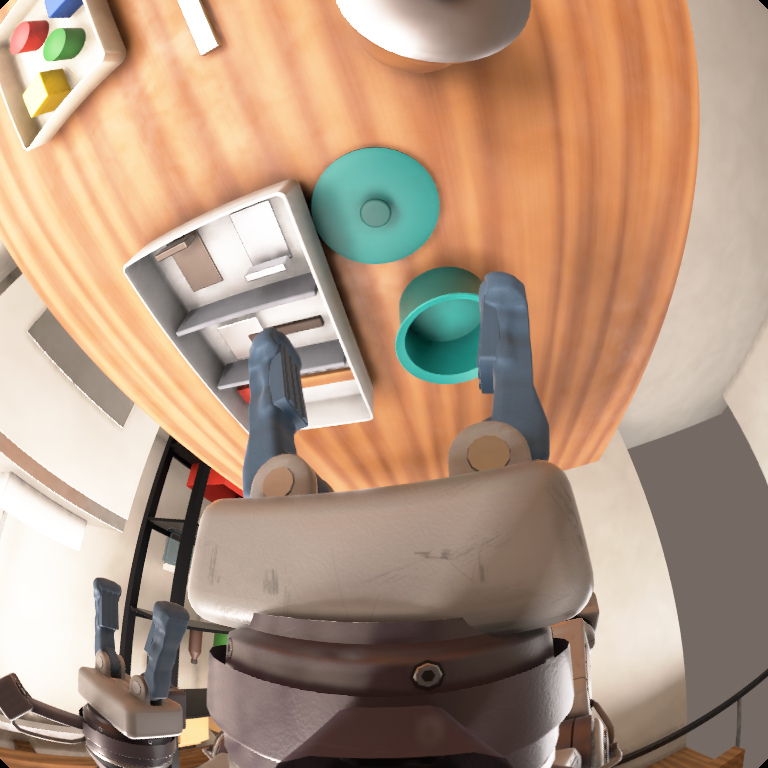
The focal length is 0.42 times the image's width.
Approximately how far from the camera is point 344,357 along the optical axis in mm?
334

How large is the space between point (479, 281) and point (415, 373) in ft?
0.368

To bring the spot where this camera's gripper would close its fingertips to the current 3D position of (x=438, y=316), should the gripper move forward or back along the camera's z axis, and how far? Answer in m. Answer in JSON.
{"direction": "forward", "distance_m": 0.219}

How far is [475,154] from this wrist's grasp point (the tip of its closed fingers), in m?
0.205

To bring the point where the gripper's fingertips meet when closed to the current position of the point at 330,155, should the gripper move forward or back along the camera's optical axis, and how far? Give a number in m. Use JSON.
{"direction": "forward", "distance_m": 0.094}

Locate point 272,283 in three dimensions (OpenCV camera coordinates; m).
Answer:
(-0.111, -0.100, 0.297)

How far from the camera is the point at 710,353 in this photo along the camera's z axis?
1.468 meters

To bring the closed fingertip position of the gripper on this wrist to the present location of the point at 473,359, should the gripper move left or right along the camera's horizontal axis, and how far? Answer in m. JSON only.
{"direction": "right", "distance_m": 0.095}

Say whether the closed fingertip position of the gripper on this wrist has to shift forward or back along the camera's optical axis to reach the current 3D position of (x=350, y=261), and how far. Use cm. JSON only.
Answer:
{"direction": "forward", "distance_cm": 17.1}

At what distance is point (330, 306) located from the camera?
0.909 feet

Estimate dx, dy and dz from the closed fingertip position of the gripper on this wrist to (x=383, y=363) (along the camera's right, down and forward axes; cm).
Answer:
(0.0, -0.1, 27.4)

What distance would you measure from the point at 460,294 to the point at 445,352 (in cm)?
10.9

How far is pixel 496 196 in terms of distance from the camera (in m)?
0.241

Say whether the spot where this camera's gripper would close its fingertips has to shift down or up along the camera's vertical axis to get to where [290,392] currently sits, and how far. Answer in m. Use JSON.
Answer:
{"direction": "down", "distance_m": 0.027}

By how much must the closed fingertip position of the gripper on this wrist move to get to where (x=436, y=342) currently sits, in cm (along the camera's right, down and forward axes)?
(6.1, -2.3, 24.3)

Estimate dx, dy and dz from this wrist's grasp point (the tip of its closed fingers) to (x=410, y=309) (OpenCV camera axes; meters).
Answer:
(0.024, -0.042, 0.164)

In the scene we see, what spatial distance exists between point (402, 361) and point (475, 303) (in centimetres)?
10.3

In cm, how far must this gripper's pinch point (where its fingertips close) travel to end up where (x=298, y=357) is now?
3.7

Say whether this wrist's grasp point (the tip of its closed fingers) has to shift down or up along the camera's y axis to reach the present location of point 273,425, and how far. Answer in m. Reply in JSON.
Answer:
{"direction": "down", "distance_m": 0.037}

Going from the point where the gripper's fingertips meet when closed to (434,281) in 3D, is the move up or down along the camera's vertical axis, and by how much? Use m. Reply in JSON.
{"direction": "up", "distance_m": 0.069}
